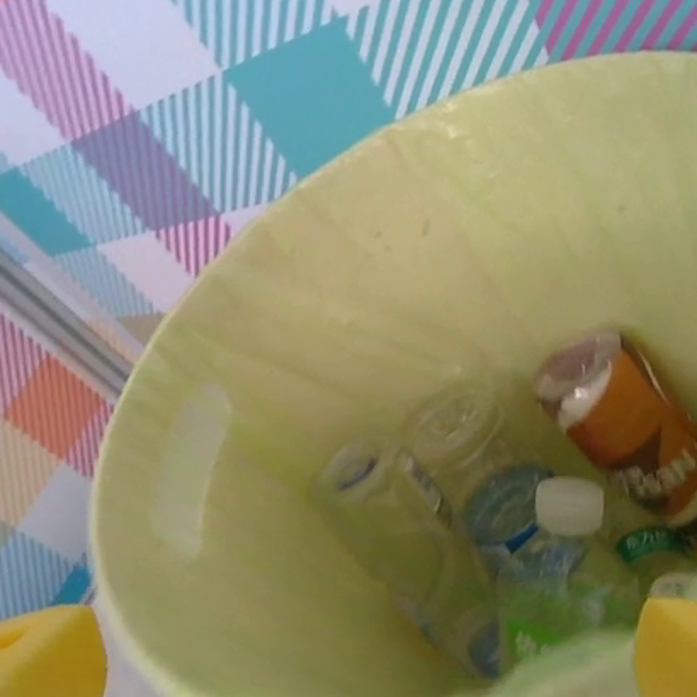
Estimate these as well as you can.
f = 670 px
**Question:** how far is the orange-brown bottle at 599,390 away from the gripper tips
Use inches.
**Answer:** approx. 10.3in

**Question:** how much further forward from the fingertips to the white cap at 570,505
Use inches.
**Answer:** approx. 7.8in

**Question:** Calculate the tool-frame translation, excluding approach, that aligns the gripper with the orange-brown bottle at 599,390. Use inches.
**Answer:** 4.6in right and 2.9in down

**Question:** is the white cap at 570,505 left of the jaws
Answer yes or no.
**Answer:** no

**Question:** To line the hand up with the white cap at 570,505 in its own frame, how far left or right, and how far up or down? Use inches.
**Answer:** 4.0in right and 4.9in down

